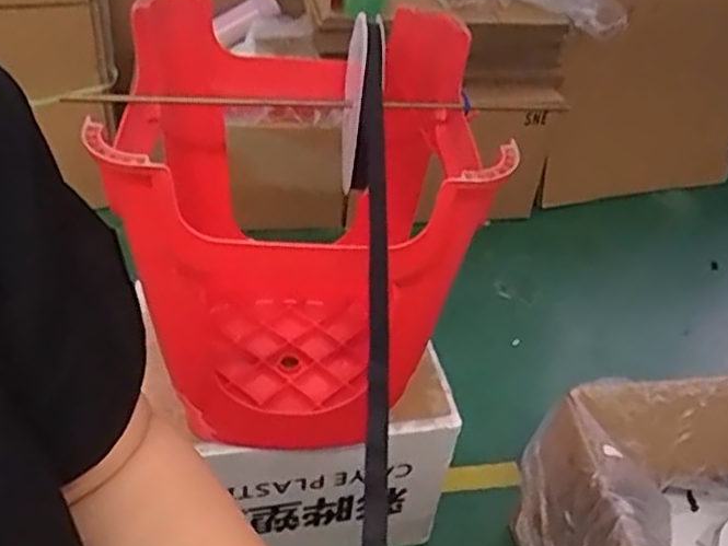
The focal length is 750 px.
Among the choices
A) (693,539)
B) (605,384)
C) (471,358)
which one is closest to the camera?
(605,384)

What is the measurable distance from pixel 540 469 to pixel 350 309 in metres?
0.362

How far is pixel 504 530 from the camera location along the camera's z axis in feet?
4.241

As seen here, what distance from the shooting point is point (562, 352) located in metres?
1.615

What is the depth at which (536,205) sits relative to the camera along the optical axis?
1966mm

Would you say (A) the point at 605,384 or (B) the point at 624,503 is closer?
(B) the point at 624,503

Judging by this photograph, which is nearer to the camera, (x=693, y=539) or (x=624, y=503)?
(x=624, y=503)

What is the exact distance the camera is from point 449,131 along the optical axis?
89.1 cm

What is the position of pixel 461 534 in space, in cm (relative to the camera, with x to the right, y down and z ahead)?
(17.1, 45.8, 131.2)

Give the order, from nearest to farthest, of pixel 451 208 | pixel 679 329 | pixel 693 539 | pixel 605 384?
pixel 451 208 → pixel 605 384 → pixel 693 539 → pixel 679 329

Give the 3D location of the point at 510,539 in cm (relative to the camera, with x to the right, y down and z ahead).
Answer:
(25.0, 45.6, 127.8)

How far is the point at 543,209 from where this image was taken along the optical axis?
6.417ft

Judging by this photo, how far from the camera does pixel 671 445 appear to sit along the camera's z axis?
1.066 meters

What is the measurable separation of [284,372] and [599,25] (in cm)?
119.5

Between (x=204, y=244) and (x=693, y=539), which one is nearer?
(x=204, y=244)

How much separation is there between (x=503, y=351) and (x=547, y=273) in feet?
0.932

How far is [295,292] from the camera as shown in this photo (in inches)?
44.28

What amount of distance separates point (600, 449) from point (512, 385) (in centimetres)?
55.1

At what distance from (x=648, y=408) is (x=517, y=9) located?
98.1 cm

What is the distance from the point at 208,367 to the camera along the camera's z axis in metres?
0.988

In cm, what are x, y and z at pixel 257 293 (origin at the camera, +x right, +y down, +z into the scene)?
(-15.9, 3.1, 112.7)

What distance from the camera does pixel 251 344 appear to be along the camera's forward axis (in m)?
1.054

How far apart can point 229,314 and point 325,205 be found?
1.957 ft
